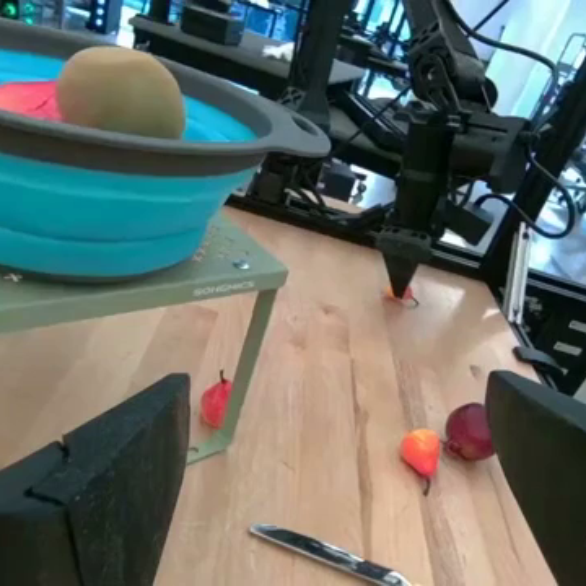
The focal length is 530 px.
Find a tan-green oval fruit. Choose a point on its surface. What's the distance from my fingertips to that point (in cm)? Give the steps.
Where the fingertips would meet: pixel (336, 390), depth: about 11.0 cm
Tan-green oval fruit: pixel (118, 95), depth: about 21.3 cm
Ahead = object depth - fingertip depth = 21.3 - 11.0 = 10.3 cm
Right of the fingertips: about -7.9 cm
Down from the fingertips: about -10.2 cm
Distance = sqrt(ahead^2 + right^2 + down^2) = sqrt(10.3^2 + (-7.9)^2 + (-10.2)^2) = 16.5 cm
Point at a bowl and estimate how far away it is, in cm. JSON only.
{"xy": [61, 201], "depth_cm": 19.0}
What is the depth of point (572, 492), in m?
0.078
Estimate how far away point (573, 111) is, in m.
0.686
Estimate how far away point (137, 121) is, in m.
0.218
